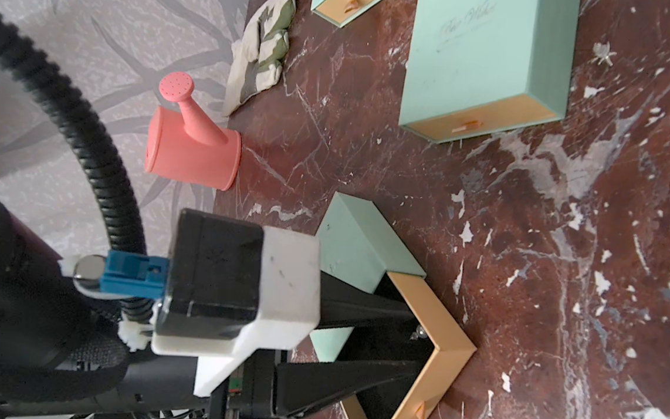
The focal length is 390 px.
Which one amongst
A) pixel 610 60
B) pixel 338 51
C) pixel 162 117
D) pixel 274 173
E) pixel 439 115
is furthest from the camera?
pixel 162 117

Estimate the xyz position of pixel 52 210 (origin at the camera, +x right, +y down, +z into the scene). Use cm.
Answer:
(-45.4, 0.5, 71.0)

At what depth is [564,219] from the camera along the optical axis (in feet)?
0.599

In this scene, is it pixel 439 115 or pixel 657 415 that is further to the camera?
pixel 439 115

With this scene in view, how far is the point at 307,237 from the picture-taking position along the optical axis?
132 millimetres

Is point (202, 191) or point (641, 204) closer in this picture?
point (641, 204)

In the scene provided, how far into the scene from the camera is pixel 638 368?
0.469 ft

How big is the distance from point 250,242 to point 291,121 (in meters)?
0.395

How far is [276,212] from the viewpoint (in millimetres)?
493

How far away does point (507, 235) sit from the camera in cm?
20.9

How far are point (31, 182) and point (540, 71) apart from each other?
0.771 m

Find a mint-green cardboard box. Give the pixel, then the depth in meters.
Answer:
(486, 23), 0.206 meters

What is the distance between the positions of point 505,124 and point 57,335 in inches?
8.99

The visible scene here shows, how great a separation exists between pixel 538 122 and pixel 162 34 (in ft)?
2.498

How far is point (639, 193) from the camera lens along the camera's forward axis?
0.156 meters

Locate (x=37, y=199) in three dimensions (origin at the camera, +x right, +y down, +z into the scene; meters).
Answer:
(-0.469, -0.010, 0.701)

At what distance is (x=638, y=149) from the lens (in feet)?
0.527

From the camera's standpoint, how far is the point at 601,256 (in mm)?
164
